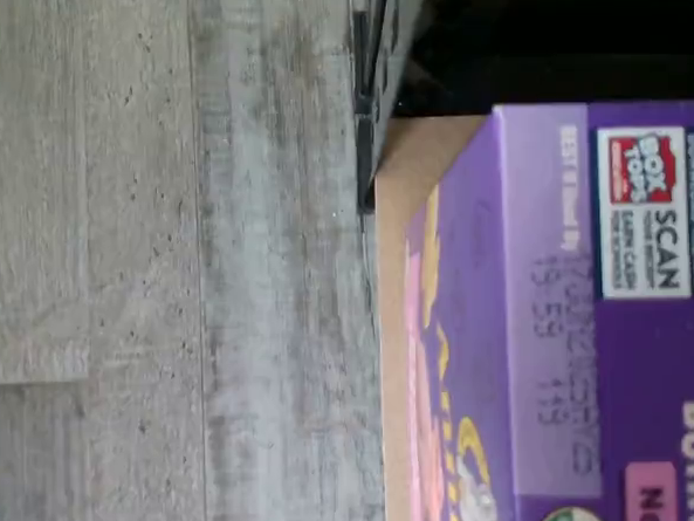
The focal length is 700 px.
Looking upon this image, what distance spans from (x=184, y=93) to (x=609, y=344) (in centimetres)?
32.3

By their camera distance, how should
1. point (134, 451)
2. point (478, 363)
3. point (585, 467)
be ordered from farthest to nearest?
point (134, 451) → point (478, 363) → point (585, 467)

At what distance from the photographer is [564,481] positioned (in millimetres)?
100

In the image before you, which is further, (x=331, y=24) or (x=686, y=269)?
(x=331, y=24)

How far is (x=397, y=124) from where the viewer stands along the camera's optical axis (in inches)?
12.13

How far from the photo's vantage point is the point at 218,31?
0.384 metres

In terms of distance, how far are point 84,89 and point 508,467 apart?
341mm

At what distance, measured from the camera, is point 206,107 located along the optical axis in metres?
0.381

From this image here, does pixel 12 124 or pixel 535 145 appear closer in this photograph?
pixel 535 145

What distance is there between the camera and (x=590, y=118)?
0.340 feet

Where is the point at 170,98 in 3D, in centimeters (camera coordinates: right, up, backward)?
(-9.4, 8.6, -38.0)

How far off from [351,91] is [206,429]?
0.639ft

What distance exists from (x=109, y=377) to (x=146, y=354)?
22mm

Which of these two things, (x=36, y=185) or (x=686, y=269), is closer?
(x=686, y=269)

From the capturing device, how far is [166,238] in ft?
1.229

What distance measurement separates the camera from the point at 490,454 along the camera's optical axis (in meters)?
0.115

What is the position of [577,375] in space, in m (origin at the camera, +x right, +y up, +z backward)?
(0.033, -0.017, -0.101)

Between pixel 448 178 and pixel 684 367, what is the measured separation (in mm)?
70

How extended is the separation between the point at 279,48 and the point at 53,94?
0.121m

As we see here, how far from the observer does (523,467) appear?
10.1 centimetres

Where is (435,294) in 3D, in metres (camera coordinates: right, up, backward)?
(0.022, -0.008, -0.172)

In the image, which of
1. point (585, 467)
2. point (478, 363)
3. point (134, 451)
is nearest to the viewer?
point (585, 467)

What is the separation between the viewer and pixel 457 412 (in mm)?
145
